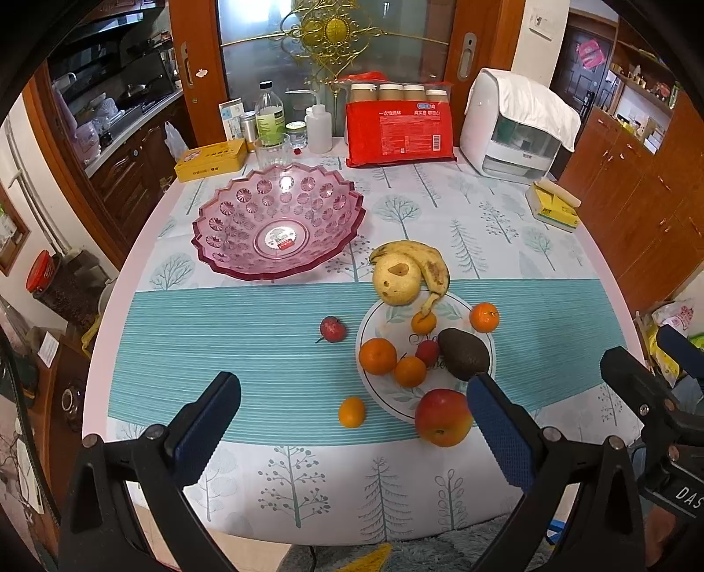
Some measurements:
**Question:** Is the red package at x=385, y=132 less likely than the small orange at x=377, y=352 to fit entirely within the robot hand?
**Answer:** yes

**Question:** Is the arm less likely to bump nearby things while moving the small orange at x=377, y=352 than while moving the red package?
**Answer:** yes

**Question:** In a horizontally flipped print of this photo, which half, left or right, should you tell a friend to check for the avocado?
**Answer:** left

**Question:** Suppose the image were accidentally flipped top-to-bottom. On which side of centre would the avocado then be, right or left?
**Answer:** right

